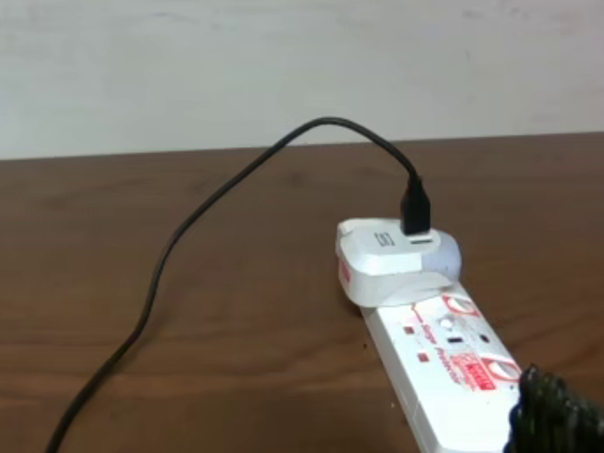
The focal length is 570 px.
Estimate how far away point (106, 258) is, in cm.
44.4
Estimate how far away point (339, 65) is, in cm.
58.0
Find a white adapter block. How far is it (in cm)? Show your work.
Pixel: (452, 367)
Endpoints: (402, 405), (512, 358)
Span in the image = √((512 − 402)² + (405 − 358)²) = 120 px
Actual span ≈ 6.5 cm
Distance = focal length × actual span ÷ span in the image = 570 × 6.5 ÷ 120 = 30.9 cm
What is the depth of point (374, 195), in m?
0.51
